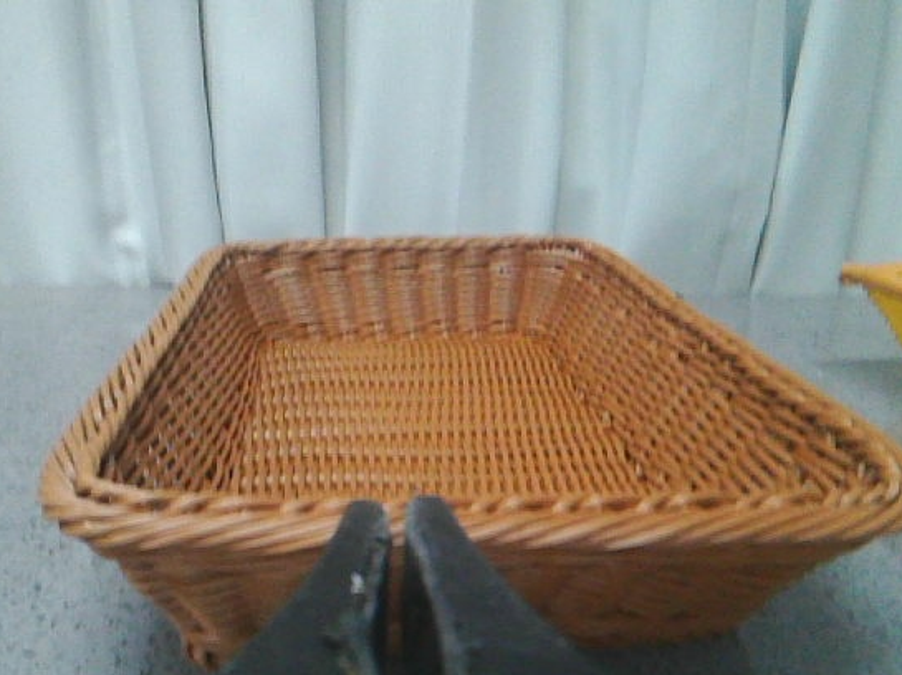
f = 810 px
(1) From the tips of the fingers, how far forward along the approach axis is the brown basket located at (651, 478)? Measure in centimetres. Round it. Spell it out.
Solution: twenty centimetres
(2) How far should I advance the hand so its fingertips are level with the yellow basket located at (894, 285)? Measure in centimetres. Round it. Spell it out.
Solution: thirty-two centimetres
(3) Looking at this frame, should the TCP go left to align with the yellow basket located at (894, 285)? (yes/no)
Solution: no
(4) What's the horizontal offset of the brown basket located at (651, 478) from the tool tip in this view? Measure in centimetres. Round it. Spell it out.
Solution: eleven centimetres right
